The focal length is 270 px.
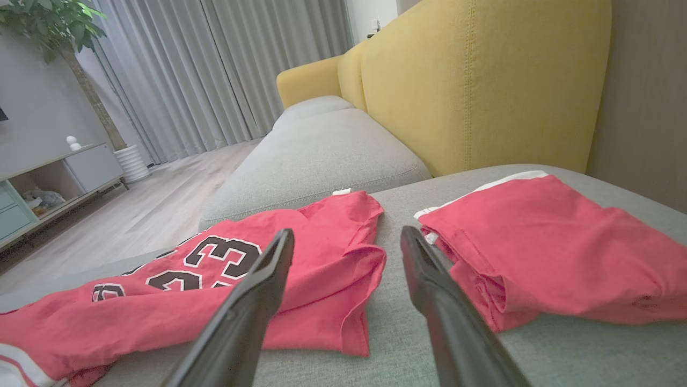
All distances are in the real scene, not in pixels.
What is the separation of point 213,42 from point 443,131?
350.8 centimetres

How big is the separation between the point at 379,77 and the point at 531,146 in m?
0.700

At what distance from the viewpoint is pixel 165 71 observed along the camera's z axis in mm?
3069

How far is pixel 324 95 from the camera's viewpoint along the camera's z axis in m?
2.599

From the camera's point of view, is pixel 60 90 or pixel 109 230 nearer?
pixel 109 230

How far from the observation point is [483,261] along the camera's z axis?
18.7cm

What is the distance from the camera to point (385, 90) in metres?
0.989

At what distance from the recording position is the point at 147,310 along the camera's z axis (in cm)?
19.8

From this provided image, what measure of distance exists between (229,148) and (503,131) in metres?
3.433

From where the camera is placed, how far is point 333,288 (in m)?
0.196

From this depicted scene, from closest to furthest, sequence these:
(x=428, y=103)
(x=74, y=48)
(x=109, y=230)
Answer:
(x=428, y=103)
(x=109, y=230)
(x=74, y=48)

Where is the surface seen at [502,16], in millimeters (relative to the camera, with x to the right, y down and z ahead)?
(263, -330, 424)

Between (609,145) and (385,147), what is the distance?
1.552ft

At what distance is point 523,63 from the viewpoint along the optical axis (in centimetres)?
45.2

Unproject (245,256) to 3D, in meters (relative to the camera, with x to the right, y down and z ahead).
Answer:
(-0.102, 0.042, 0.270)

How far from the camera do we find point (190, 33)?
2948 mm

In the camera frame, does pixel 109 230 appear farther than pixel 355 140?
Yes

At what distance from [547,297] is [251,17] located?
381.0cm

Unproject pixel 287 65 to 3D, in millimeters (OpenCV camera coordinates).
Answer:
(-688, -1832, 3203)

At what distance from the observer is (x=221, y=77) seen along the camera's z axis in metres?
3.182

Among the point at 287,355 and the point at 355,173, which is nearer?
the point at 287,355

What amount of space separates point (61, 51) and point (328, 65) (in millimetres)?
2513

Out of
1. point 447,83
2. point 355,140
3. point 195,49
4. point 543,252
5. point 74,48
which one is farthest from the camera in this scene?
point 195,49
